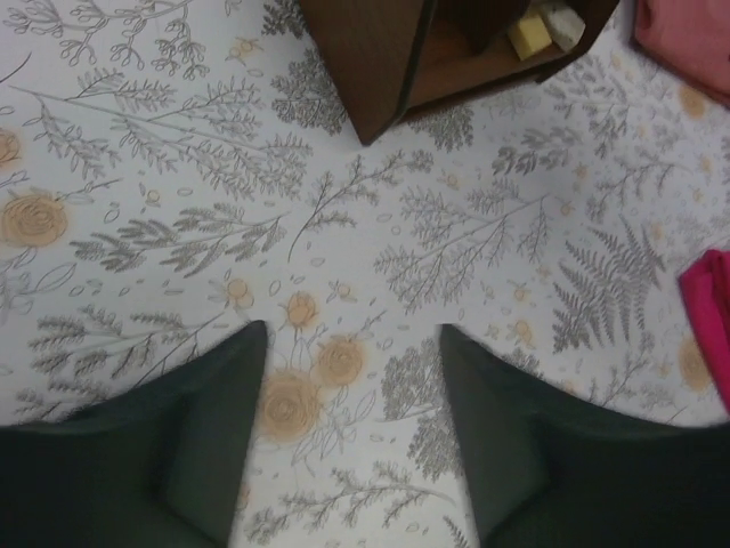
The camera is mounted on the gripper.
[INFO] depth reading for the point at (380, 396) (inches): 11
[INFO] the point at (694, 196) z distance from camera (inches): 17
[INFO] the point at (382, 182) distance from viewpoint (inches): 12
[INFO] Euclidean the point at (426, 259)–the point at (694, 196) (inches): 12
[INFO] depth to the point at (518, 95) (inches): 14
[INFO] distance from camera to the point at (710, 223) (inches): 17
